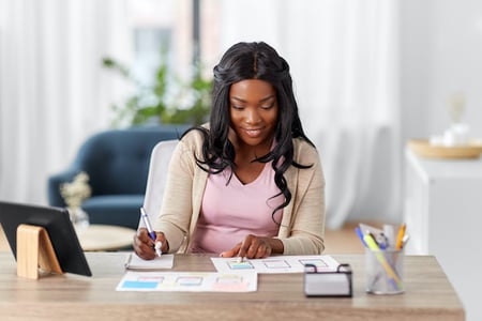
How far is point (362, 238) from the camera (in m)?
2.19
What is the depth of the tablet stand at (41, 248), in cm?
229.5
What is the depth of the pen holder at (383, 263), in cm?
212.7
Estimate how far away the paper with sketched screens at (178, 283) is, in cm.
219.3
